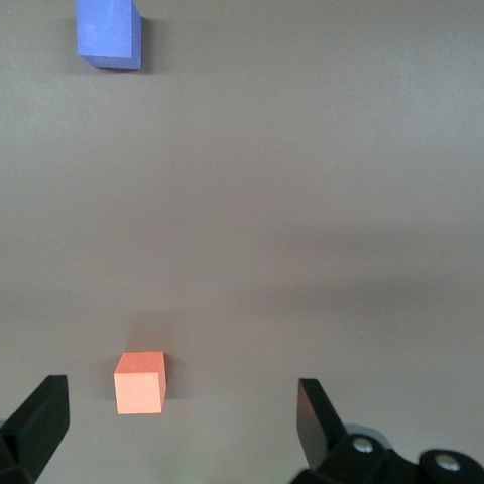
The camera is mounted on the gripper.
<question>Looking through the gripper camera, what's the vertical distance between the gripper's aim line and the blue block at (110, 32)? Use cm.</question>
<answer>Shift 25.5 cm up to line up.</answer>
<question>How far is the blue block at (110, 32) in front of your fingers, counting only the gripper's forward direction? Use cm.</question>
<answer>Close to 28.5 cm.</answer>
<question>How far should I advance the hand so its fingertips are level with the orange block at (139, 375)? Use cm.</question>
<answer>Approximately 34.0 cm.</answer>
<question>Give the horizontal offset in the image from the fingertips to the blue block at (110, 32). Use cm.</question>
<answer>For the blue block at (110, 32): 9.6 cm to the left.</answer>
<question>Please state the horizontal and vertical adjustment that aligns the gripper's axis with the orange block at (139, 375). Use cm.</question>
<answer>In the gripper's frame, pointing the fingers straight at the orange block at (139, 375) calls for a shift of 8.3 cm to the left and 15.7 cm down.</answer>
